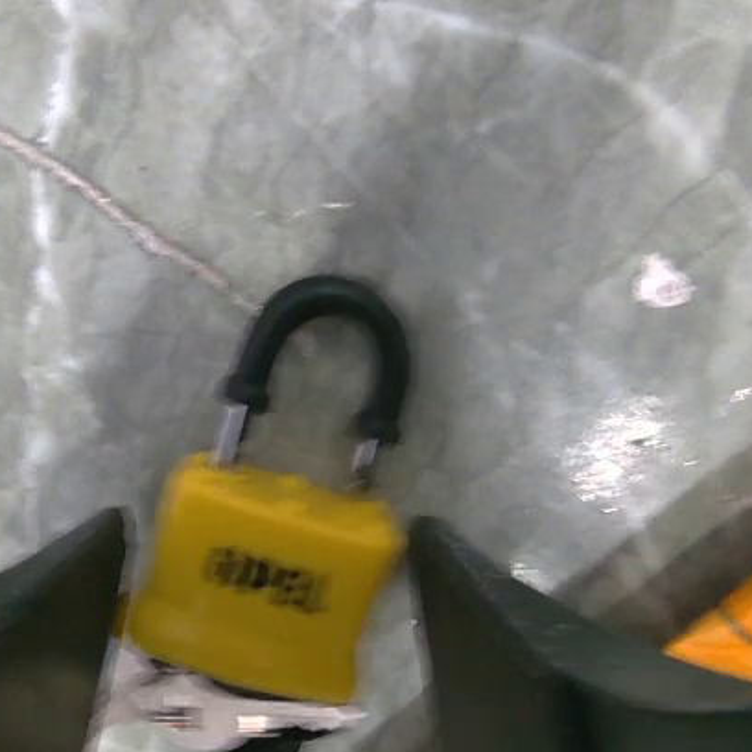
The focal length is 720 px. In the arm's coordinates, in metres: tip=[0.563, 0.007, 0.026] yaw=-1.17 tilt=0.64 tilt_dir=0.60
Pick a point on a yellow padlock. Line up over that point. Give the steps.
Yellow padlock: at (260, 581)
Going straight down, the gripper lands at: (271, 532)
Offset right in the image ~ 0.003 m
Offset up in the image ~ 0.000 m
Image right, in the arm's axes = (cos(yaw), sin(yaw)) = (cos(-1.17), sin(-1.17)) = (0.390, -0.921)
Image up, in the arm's axes = (-sin(yaw), cos(yaw)) = (0.921, 0.390)
Move = offset right * image right + offset up * image up = 0.003 * (0.390, -0.921) + 0.000 * (0.921, 0.390) = (0.001, -0.003) m
Target = tip + move = (0.563, 0.007) + (0.001, -0.003) = (0.564, 0.004) m
Distance to move = sqrt(0.001**2 + (-0.003)**2) = 0.003 m
Lined up before the move (within 0.02 m)? 0.003 < 0.02, so yes
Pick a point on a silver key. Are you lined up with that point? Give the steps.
Silver key: at (196, 712)
Going straight down, the gripper lands at: (271, 532)
Offset right in the image ~ -0.011 m
Offset up in the image ~ -0.030 m
Image right, in the arm's axes = (cos(yaw), sin(yaw)) = (cos(-1.17), sin(-1.17)) = (0.390, -0.921)
Image up, in the arm's axes = (-sin(yaw), cos(yaw)) = (0.921, 0.390)
Move = offset right * image right + offset up * image up = -0.011 * (0.390, -0.921) + (-0.030) * (0.921, 0.390) = (-0.032, -0.002) m
Target = tip + move = (0.563, 0.007) + (-0.032, -0.002) = (0.531, 0.005) m
Distance to move = sqrt((-0.032)**2 + (-0.002)**2) = 0.032 m
Lined up (within 0.02 m)? 0.032 >= 0.02, so no
